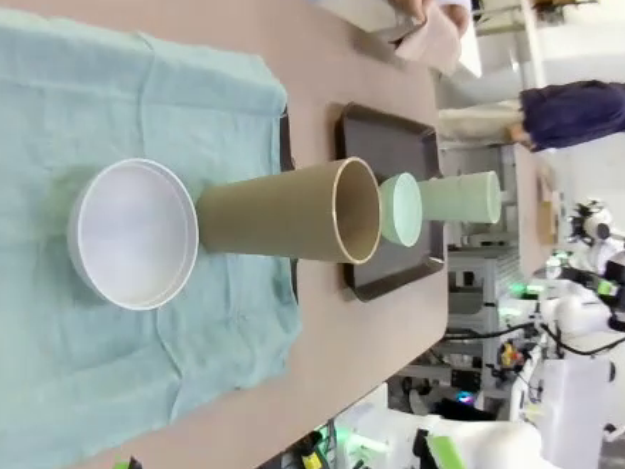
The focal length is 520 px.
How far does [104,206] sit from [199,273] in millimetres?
140

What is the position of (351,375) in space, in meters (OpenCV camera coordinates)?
(0.067, 0.229, 0.818)

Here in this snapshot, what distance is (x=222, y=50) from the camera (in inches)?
23.08

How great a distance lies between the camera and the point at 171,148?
48.6 centimetres

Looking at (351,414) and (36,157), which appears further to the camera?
(351,414)

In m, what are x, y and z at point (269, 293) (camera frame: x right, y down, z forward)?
(-0.050, 0.069, 0.601)

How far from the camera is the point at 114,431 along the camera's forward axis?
0.415 metres

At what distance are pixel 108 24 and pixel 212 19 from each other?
0.171m

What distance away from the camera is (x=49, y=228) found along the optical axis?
1.186 feet

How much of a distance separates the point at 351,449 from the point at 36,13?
3.247ft

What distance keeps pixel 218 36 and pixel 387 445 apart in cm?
86.5

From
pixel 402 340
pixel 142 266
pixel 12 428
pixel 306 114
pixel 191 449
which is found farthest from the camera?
pixel 402 340

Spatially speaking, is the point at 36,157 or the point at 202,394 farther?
the point at 202,394

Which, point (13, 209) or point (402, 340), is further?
point (402, 340)

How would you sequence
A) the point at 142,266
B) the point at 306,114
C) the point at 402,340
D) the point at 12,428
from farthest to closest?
the point at 402,340
the point at 306,114
the point at 142,266
the point at 12,428

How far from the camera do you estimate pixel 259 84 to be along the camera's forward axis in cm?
55.9

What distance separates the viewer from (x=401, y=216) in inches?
31.56

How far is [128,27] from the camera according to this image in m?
0.451

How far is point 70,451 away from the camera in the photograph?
1.241 feet

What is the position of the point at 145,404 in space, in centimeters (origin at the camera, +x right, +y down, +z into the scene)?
(-15.3, 15.7, 44.2)

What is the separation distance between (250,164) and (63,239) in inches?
10.27

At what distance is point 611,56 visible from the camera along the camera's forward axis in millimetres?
3220

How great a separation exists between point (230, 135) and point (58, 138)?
22.8 centimetres
